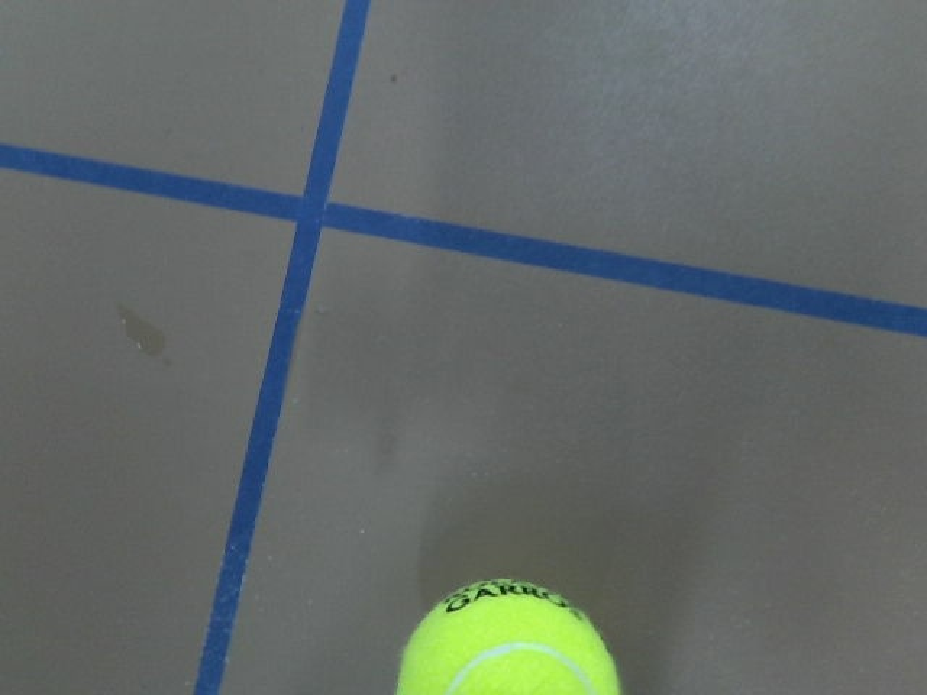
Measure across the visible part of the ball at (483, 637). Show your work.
True size: about 6.0 cm
Opposite edges: (410, 637), (600, 637)
Size in the image = 600 - 410 = 190 px
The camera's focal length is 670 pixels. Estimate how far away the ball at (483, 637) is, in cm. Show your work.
Depth = focal length * true size / size in the image = 670 * 6.0 / 190 = 21.2 cm
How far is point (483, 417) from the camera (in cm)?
25.2
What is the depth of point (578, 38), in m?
0.253
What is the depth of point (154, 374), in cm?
26.8
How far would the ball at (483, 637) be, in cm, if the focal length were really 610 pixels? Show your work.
Depth = focal length * true size / size in the image = 610 * 6.0 / 190 = 19.3 cm
